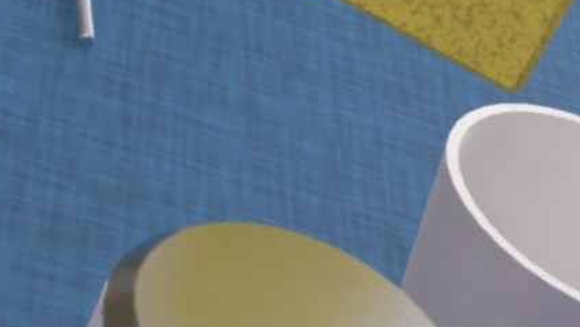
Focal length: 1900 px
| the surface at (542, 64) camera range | 70 centimetres |
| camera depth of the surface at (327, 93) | 62 centimetres |
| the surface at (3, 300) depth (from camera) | 48 centimetres |
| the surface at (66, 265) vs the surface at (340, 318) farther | The surface at (66, 265) |
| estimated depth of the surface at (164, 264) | 31 centimetres |
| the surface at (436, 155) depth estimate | 62 centimetres |
